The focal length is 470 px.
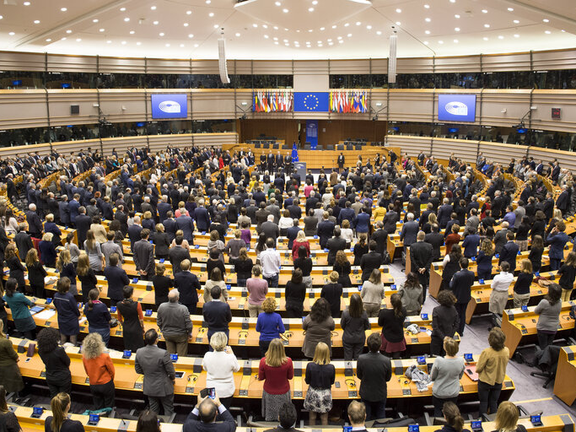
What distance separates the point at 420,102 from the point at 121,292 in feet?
86.8

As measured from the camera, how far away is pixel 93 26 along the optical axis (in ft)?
66.9

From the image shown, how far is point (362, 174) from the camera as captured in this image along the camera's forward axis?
20.0 m

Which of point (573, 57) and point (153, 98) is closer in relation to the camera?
point (573, 57)

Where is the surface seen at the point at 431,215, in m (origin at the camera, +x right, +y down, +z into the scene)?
(3.33, -0.01, 10.86)

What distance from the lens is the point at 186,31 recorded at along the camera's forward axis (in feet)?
76.5

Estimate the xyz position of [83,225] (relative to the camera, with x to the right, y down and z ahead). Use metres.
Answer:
(-5.47, 0.26, 12.42)

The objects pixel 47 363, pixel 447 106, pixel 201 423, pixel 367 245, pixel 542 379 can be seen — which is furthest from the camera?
pixel 447 106

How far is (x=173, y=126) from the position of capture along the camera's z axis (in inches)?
1270

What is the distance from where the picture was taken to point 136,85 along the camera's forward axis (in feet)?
102

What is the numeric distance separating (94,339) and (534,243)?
888 cm

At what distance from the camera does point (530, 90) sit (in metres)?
25.1

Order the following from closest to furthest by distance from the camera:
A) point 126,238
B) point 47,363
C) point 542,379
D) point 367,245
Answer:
point 47,363, point 542,379, point 367,245, point 126,238

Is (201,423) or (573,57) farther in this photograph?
(573,57)

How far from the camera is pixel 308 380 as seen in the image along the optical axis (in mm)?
5771

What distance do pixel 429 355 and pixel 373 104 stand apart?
85.0 feet

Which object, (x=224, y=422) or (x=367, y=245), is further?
(x=367, y=245)

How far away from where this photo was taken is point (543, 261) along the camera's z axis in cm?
1134

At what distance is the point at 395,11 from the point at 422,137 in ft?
42.7

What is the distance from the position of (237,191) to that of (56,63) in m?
18.4

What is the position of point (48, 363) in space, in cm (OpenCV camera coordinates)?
(-321, 197, 622)

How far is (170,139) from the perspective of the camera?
104ft

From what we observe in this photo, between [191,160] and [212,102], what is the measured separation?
27.3 feet
